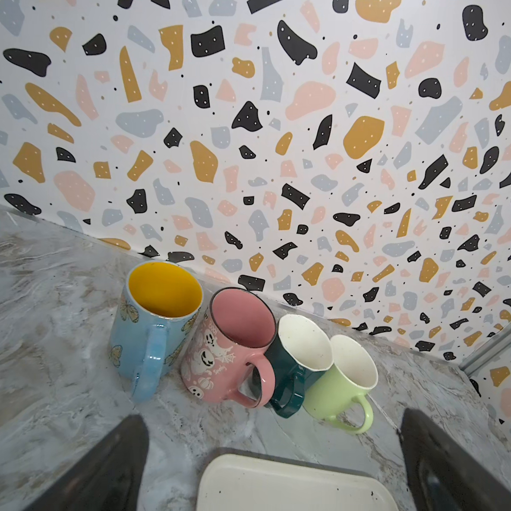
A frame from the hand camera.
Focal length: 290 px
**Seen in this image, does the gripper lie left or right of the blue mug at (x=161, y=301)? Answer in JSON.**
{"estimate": "right"}

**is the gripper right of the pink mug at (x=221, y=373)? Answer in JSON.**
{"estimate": true}

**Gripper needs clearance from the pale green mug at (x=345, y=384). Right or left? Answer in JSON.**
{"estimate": "left"}

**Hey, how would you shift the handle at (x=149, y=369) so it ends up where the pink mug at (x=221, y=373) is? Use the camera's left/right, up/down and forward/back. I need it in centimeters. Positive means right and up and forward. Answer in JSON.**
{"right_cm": 5.7, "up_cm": -2.5, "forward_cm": 6.1}

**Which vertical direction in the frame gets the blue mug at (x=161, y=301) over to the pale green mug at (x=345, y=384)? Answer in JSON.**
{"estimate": "down"}

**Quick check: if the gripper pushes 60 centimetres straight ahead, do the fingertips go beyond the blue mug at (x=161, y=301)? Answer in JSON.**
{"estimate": true}

